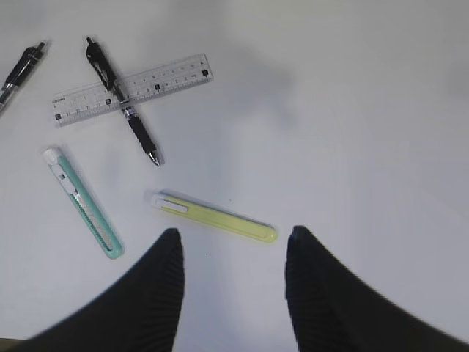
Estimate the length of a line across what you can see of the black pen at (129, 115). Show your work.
True size ≈ 14.8 cm
Endpoints: (86, 40), (157, 165)
Size in the image = √((157 − 86)² + (165 − 40)²) = 144 px
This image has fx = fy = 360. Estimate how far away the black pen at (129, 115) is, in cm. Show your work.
Distance = focal length × true size ÷ size in the image = 360 × 14.8 ÷ 144 = 37.0 cm
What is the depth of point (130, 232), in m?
0.368
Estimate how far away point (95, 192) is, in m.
0.370
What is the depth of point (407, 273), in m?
0.352
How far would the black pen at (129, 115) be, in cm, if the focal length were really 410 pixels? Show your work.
Distance = focal length × true size ÷ size in the image = 410 × 14.8 ÷ 144 = 42.1 cm
